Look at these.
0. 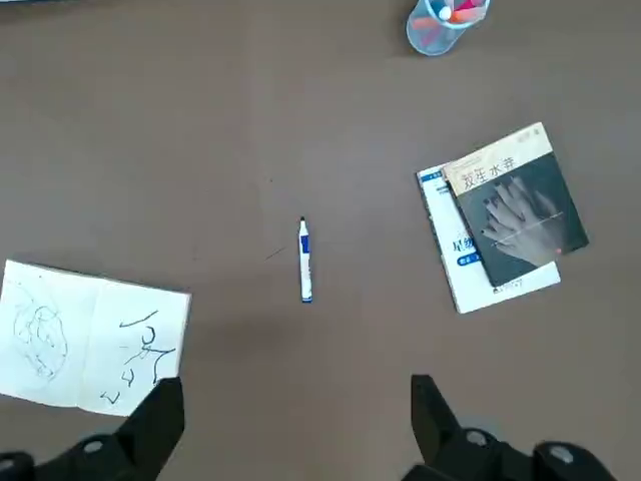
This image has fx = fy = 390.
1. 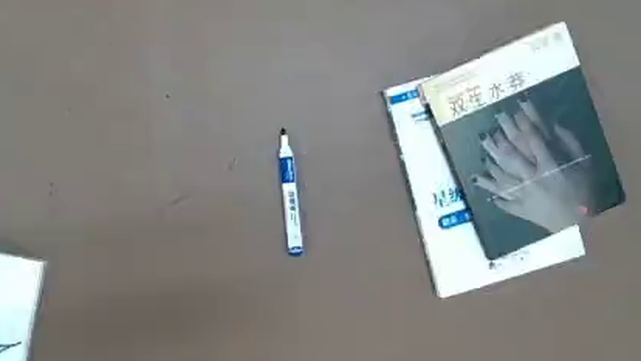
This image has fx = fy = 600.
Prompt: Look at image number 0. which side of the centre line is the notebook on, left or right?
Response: left

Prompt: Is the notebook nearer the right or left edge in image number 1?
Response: right

